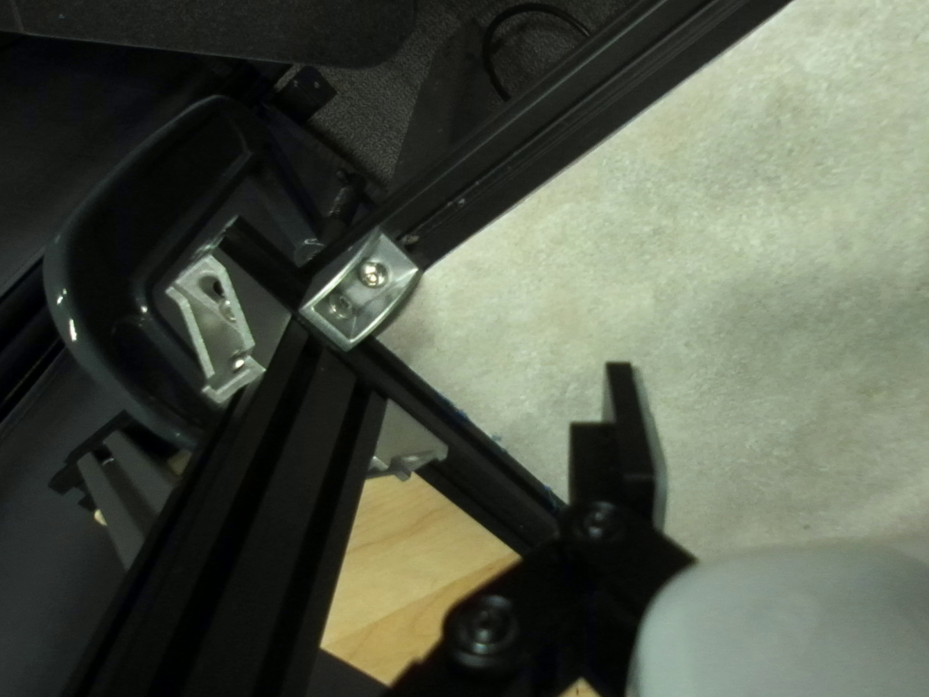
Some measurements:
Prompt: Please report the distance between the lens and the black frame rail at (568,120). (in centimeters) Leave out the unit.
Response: 20.4

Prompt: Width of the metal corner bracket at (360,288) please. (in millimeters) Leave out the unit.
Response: 20

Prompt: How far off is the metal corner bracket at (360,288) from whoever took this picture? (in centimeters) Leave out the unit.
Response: 22.6

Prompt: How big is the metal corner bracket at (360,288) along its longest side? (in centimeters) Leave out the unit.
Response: 3.5

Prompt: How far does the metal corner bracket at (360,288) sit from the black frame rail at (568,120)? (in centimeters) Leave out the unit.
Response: 8.0

